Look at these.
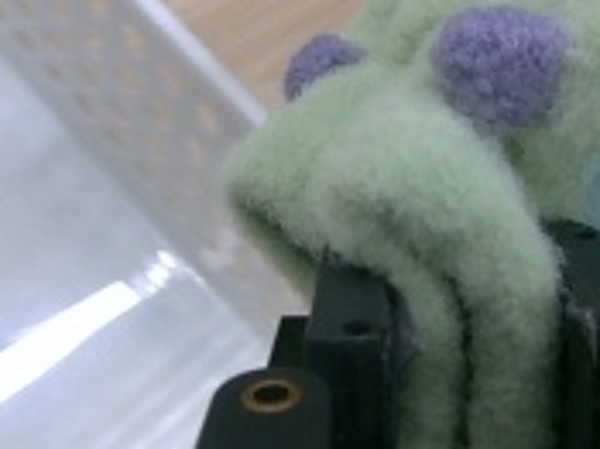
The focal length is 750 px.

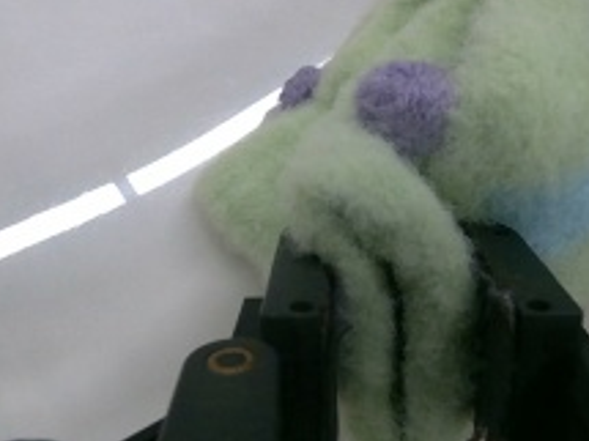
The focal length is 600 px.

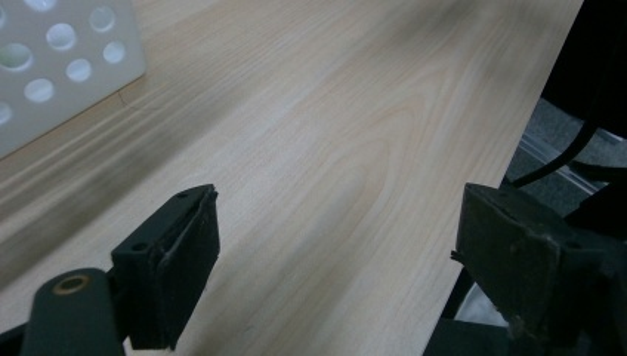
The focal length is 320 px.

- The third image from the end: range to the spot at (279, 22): 32 centimeters
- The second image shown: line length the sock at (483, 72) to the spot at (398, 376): 5 centimeters
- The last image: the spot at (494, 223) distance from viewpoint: 8 centimeters
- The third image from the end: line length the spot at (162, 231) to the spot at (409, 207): 19 centimeters
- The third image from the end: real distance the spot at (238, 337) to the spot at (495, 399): 17 centimeters
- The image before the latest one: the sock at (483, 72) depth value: 8 centimeters
